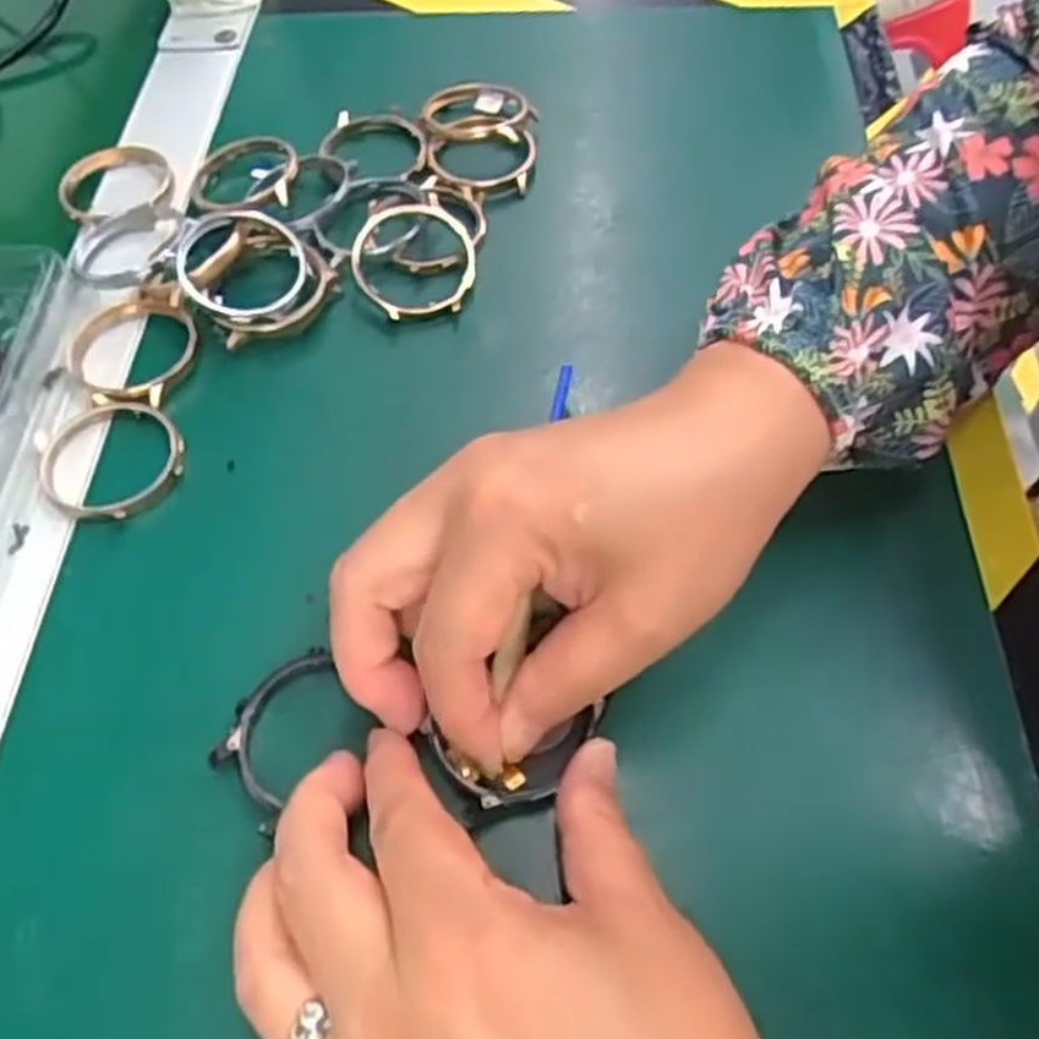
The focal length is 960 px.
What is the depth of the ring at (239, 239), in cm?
35.3
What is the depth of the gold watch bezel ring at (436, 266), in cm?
36.3
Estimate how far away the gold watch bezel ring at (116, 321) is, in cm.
34.8
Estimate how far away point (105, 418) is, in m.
0.32
